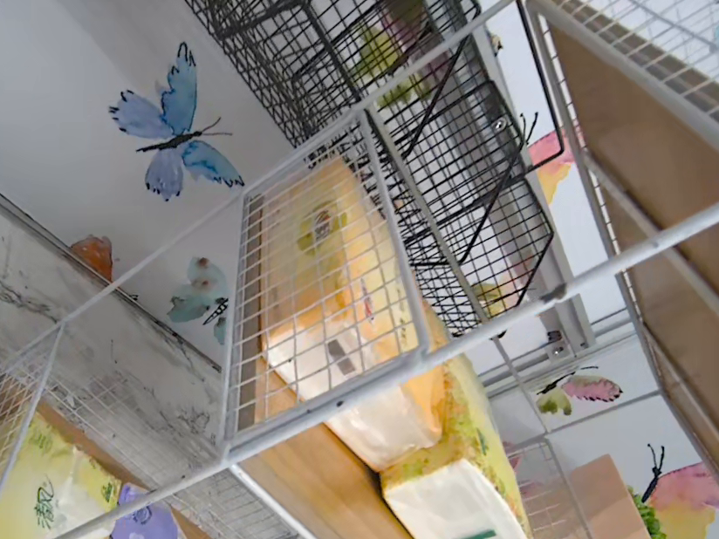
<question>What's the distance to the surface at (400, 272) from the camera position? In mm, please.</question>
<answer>around 226 mm</answer>
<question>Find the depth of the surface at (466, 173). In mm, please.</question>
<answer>around 613 mm</answer>
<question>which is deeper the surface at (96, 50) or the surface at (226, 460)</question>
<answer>the surface at (96, 50)</answer>
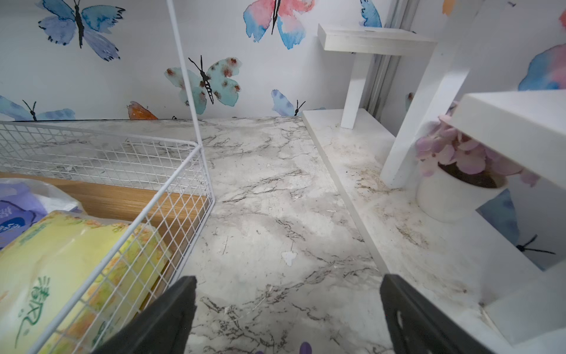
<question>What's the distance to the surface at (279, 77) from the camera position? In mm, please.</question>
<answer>around 429 mm</answer>
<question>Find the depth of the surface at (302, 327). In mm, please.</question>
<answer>around 159 mm</answer>
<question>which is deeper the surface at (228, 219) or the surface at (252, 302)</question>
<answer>the surface at (228, 219)</answer>
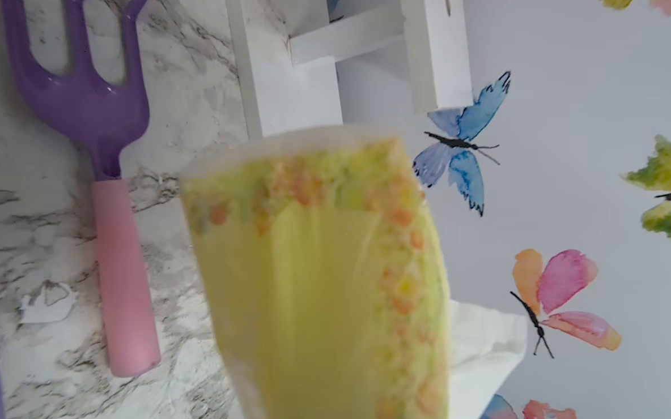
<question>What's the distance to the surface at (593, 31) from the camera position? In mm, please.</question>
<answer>around 365 mm</answer>
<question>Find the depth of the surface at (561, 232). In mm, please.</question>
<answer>around 404 mm</answer>
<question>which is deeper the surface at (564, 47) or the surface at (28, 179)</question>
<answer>the surface at (564, 47)</answer>
